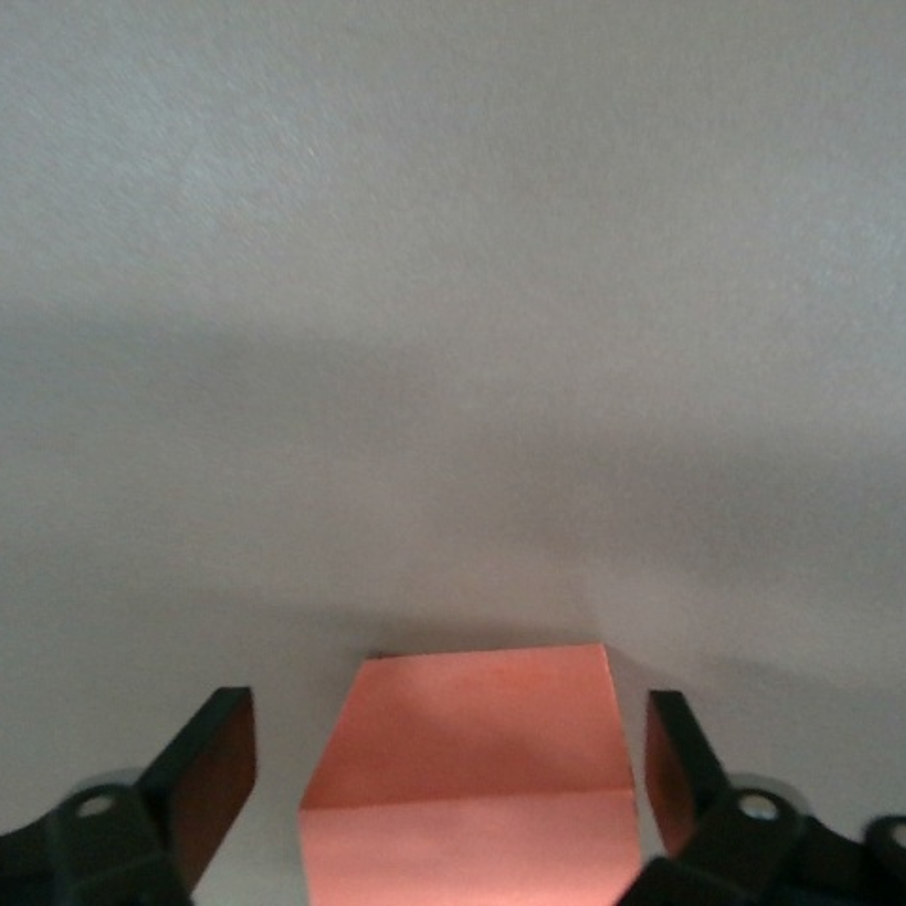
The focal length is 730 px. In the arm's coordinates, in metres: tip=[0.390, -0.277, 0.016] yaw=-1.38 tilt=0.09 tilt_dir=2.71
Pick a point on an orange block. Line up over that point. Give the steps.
Orange block: pixel (469, 774)
Going straight down, the gripper lands at: (448, 737)
Gap right in the image ≈ 0.007 m
Gap up in the image ≈ 0.007 m (measured parallel to the ground, though from here the point appears below the landing spot)
Image right, in the arm's axes = (cos(yaw), sin(yaw)) = (cos(-1.38), sin(-1.38)) = (0.190, -0.982)
Image up, in the arm's axes = (-sin(yaw), cos(yaw)) = (0.982, 0.190)
Move = gap right × image right + gap up × image up = 0.007 × (0.190, -0.982) + 0.007 × (0.982, 0.190) = (0.008, -0.006) m
Goal = tip + move = (0.390, -0.277) + (0.008, -0.006) = (0.398, -0.283) m
Length of the move = √(0.008² + (-0.006)²) = 0.010 m
Lined up already (within 0.02 m)? 0.010 < 0.02, so yes
